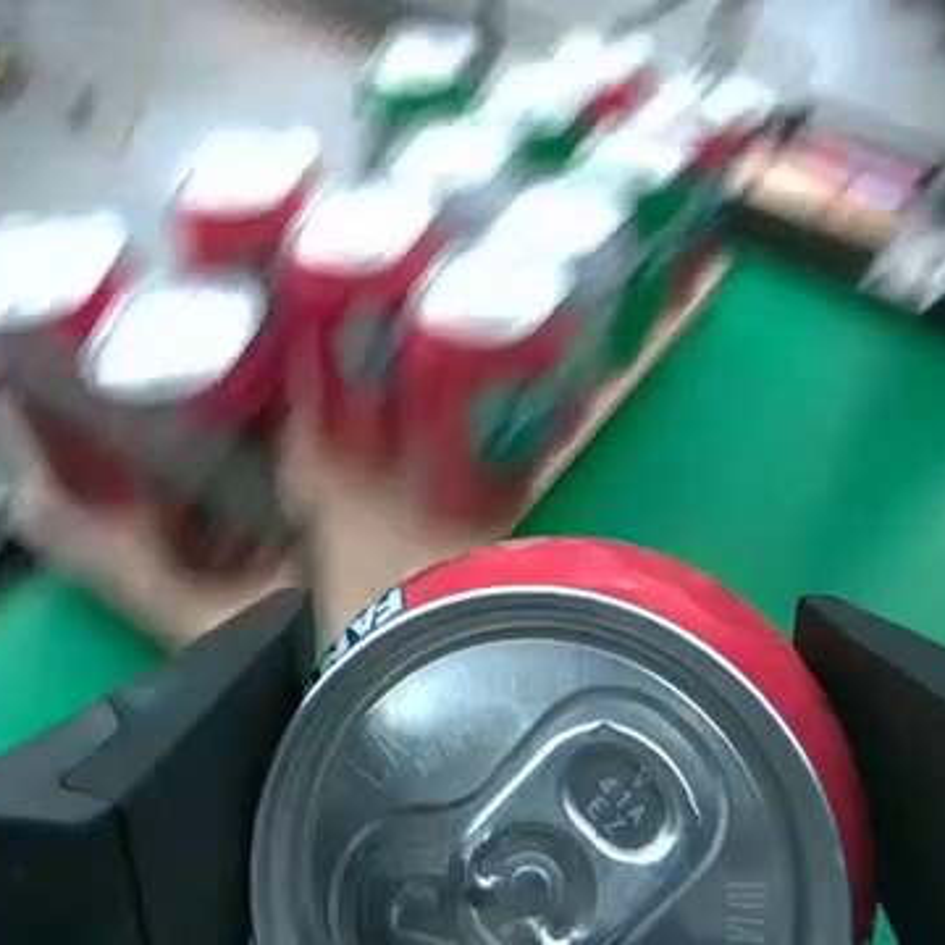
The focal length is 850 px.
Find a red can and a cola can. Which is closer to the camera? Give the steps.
Red can: at (368, 240), depth ≈ 34.0 cm
Cola can: at (565, 775), depth ≈ 8.1 cm
Compare the depths: 8.1 < 34.0
Answer: cola can
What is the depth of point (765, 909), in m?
0.077
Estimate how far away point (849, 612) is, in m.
0.098
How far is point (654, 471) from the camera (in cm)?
49.8
